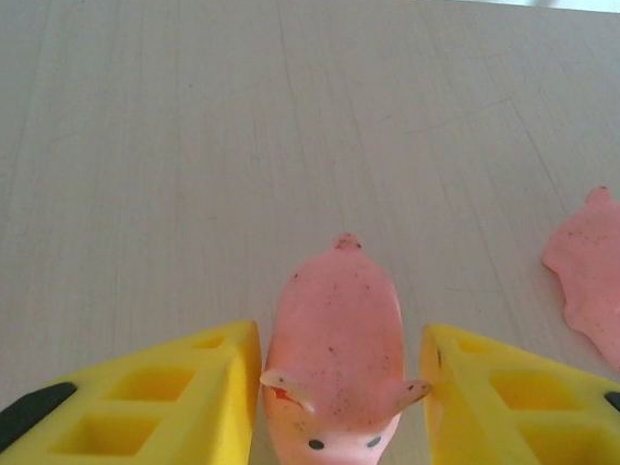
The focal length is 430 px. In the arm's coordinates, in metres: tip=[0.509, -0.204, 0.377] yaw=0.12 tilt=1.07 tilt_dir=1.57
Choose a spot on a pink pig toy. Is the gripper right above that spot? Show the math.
Pink pig toy: pixel (337, 393)
Going straight down, the gripper lands at: (342, 345)
Error right in the image ≈ -0.004 m
Error up in the image ≈ -0.013 m
Image right, in the arm's axes = (cos(yaw), sin(yaw)) = (cos(0.12), sin(0.12)) = (0.993, 0.120)
Image up, in the arm's axes = (-sin(yaw), cos(yaw)) = (-0.120, 0.993)
Move = error right * image right + error up * image up = -0.004 * (0.993, 0.120) + (-0.013) * (-0.120, 0.993) = (-0.002, -0.013) m
Target = tip + move = (0.509, -0.204) + (-0.002, -0.013) = (0.507, -0.217) m
Distance to move = sqrt((-0.002)^2 + (-0.013)^2) = 0.013 m
Lined up (within 0.02 m)? 0.013 < 0.02, so yes
